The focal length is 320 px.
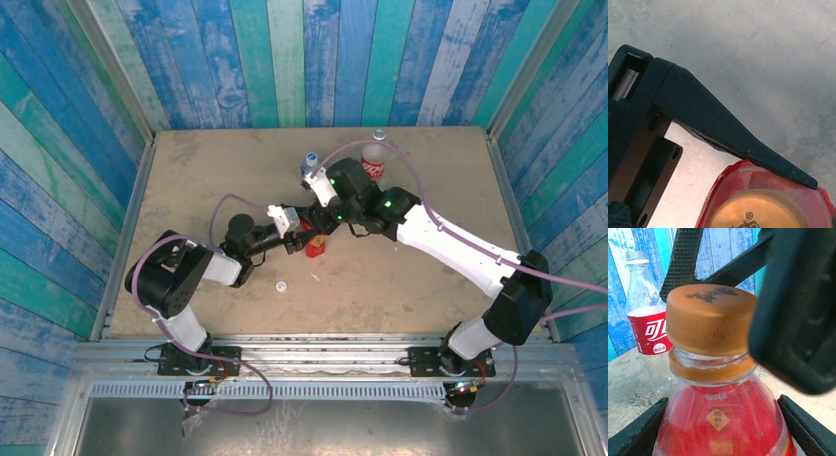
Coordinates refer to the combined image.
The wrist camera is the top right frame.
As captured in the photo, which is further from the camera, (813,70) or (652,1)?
(652,1)

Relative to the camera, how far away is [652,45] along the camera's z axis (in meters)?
0.377

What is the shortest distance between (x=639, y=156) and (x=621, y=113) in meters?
0.021

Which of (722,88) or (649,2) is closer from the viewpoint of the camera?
(722,88)

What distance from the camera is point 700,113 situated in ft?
0.444

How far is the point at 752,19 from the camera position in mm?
376

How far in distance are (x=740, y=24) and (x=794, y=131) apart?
0.142m

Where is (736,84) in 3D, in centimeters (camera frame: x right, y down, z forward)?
(1.6, -3.2, 35.0)

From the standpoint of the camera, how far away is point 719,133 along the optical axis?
0.135 m

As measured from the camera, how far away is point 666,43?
1.235 feet

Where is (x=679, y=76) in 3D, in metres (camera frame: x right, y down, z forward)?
(-0.018, -0.016, 0.137)

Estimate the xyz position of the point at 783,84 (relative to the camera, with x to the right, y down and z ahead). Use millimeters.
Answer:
(66, -32, 345)

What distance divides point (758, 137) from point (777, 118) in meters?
0.029

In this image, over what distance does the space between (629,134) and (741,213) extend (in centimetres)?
6.0

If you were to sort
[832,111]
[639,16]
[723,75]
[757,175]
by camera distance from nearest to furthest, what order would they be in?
[757,175] < [832,111] < [723,75] < [639,16]

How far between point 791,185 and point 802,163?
18.6 cm

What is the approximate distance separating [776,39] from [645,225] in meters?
0.257

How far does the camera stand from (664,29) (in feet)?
1.256

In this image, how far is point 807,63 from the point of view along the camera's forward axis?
350 mm

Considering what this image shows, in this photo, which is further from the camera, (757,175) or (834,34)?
(834,34)

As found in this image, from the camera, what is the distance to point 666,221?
0.310 meters

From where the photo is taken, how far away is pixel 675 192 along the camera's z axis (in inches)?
12.54

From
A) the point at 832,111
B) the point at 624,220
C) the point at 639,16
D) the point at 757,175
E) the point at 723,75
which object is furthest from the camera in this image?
the point at 639,16
